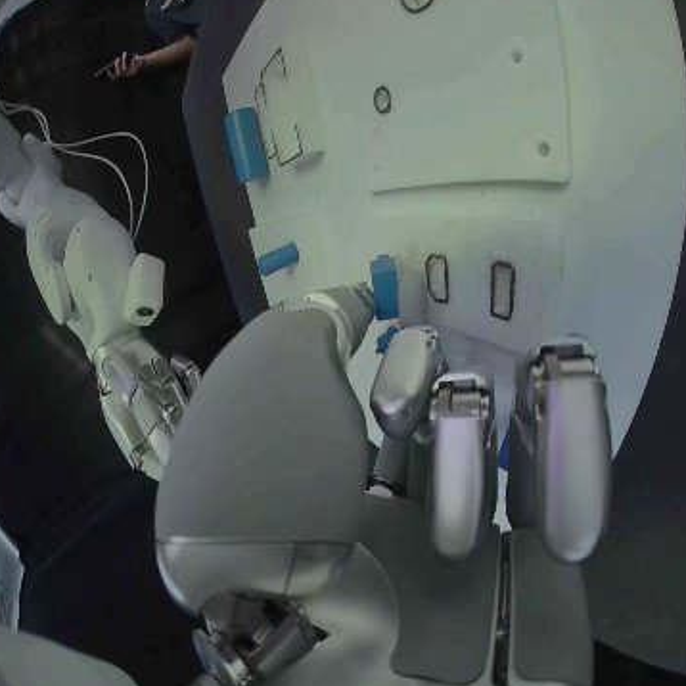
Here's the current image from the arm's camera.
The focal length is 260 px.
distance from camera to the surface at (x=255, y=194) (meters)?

0.270 m

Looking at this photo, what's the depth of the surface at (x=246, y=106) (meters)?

0.220 m

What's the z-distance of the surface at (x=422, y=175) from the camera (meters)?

0.120 m

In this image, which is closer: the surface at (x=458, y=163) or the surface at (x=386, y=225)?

the surface at (x=458, y=163)

